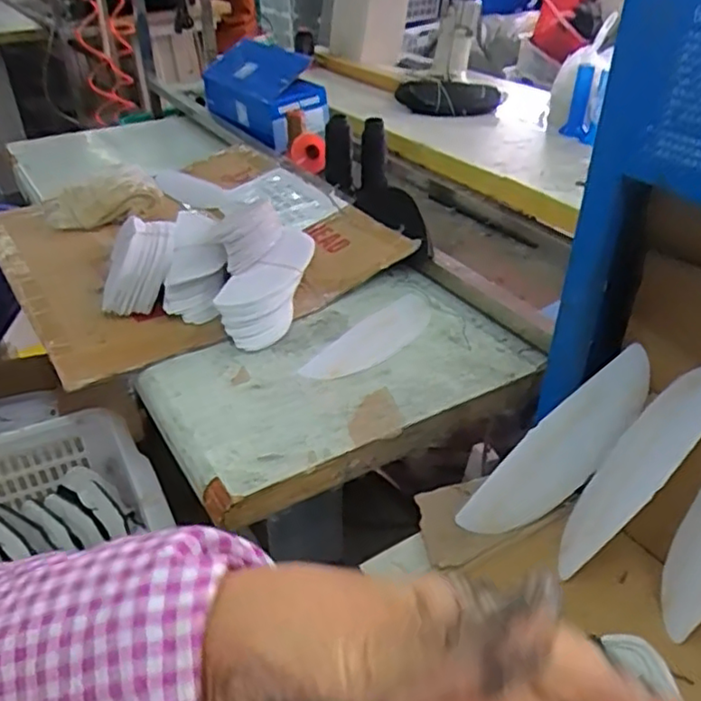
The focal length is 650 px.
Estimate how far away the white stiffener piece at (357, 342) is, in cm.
77.5
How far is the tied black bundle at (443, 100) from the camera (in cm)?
132.4
